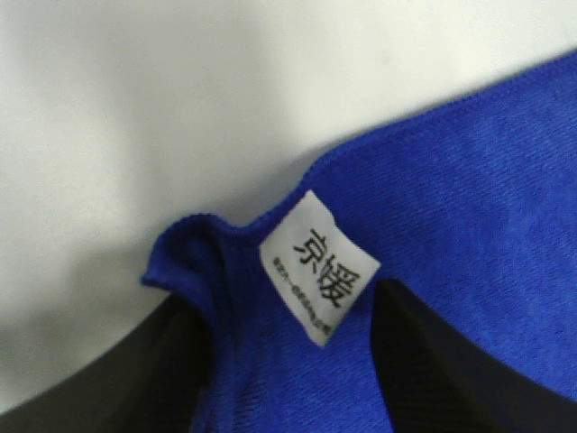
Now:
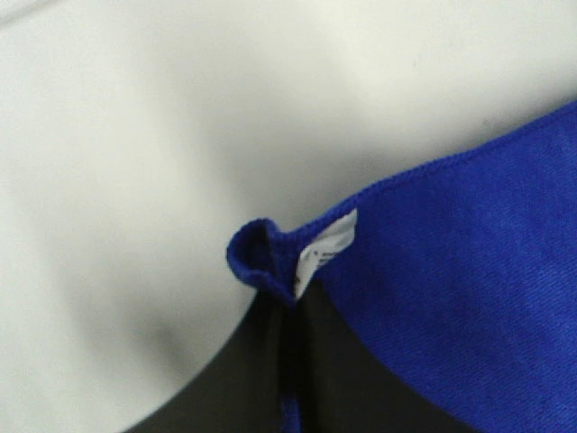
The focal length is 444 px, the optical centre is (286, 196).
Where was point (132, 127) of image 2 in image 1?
out of view
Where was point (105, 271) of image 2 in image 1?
out of view
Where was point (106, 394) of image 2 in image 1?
out of view
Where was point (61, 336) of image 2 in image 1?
out of view
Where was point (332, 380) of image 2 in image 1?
on the gripper
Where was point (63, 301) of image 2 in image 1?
out of view
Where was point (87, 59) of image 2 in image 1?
out of view
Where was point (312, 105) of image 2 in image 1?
out of view
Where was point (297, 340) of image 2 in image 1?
on the gripper
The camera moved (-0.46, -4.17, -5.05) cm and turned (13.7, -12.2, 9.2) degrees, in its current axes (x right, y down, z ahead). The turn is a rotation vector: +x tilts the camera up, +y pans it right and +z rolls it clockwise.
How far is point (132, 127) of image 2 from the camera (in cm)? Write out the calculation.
Match in image 1: out of view, so can't triangulate
Depth by eye ~ 17.9 cm
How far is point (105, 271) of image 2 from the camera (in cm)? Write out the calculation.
Match in image 1: out of view, so can't triangulate
Depth by eye ~ 17.2 cm
